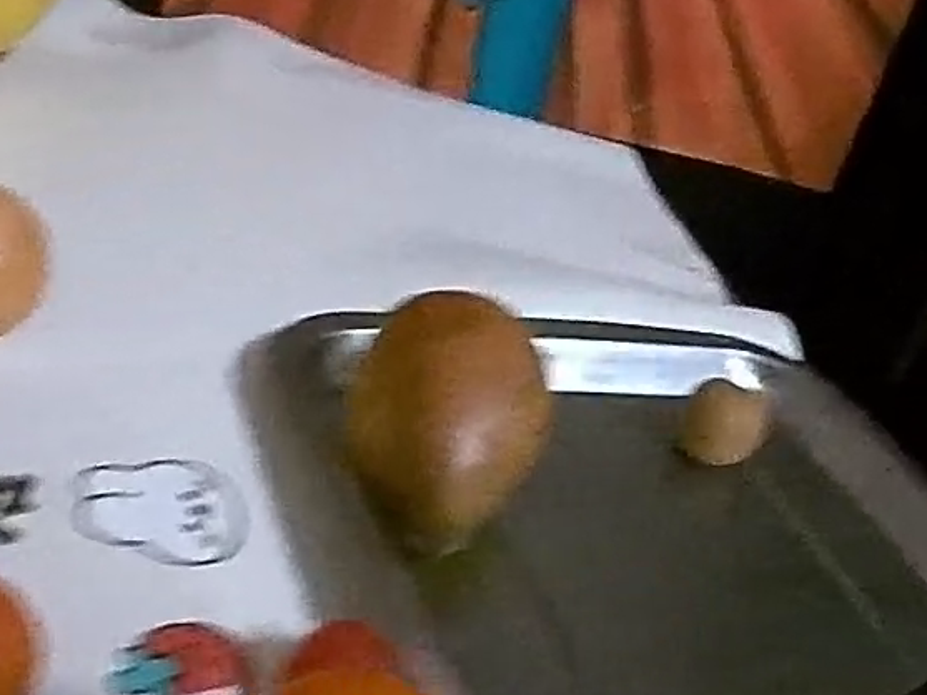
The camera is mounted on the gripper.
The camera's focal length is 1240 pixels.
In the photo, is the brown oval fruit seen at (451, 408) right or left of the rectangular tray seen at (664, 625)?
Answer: left
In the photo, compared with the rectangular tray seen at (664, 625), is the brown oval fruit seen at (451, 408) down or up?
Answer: up
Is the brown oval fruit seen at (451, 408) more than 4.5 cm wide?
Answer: yep
